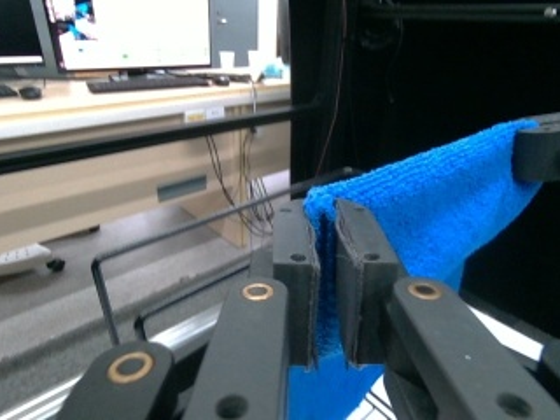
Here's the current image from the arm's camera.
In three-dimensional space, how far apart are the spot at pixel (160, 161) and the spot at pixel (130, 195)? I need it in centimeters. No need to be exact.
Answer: 16 cm
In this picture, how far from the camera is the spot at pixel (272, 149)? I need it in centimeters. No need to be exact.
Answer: 169 cm
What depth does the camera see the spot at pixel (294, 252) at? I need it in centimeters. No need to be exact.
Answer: 8 cm
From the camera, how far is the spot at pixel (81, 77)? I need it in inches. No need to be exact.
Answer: 59 in
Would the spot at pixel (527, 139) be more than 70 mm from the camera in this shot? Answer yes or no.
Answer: yes
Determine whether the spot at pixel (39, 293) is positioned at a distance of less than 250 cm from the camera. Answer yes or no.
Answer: yes
